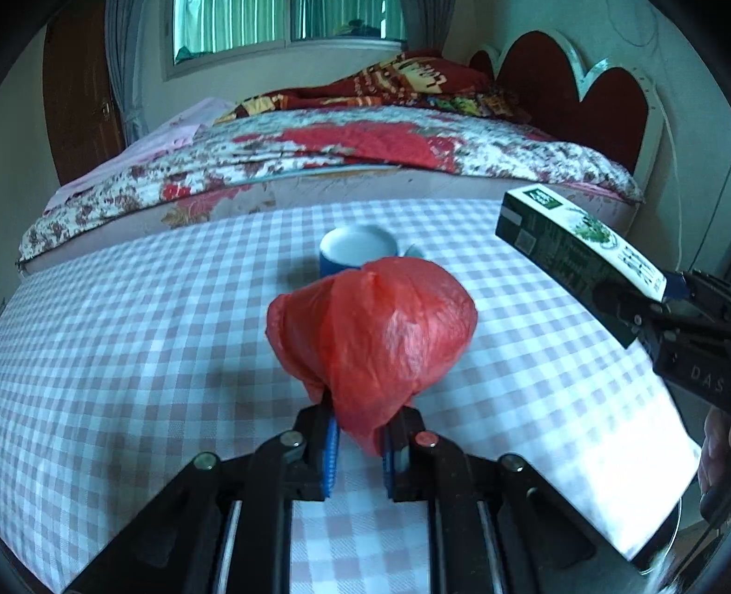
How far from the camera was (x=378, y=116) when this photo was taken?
671 mm

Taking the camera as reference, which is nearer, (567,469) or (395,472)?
(395,472)

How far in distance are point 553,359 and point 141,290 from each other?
0.45 meters

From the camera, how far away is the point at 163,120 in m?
1.21

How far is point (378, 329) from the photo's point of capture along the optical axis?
0.08m

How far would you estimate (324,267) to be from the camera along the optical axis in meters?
0.23

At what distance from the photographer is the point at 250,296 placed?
26.8 centimetres

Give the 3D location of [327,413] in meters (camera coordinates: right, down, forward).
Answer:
(-0.012, 0.037, 0.085)

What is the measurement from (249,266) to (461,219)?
292mm

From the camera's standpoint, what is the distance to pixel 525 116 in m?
1.02

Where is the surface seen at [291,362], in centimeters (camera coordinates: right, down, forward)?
(-3.0, 2.6, 11.1)

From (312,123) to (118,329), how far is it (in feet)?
1.95

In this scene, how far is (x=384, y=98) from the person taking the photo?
1.07 m

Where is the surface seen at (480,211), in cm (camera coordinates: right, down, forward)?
(18.0, -13.6, 40.9)

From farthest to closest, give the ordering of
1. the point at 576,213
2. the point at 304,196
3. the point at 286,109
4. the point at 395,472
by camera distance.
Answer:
the point at 286,109, the point at 304,196, the point at 576,213, the point at 395,472

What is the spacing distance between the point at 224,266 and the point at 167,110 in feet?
5.98

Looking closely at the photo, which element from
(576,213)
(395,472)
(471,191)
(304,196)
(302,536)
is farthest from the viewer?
(471,191)

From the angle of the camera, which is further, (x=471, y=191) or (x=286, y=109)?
(x=286, y=109)

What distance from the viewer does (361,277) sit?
0.09m

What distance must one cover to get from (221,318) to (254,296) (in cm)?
4.1

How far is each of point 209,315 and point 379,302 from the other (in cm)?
22.6

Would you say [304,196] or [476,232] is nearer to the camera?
[476,232]

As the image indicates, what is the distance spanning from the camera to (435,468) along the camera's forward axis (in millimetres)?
62
